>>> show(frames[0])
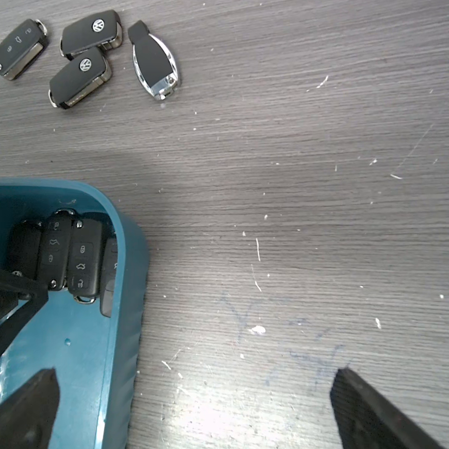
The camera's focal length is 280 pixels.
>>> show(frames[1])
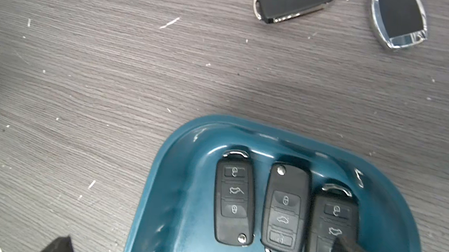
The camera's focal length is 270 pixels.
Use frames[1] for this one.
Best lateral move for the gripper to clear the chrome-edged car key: left.
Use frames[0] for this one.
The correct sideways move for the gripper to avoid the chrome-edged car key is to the right.
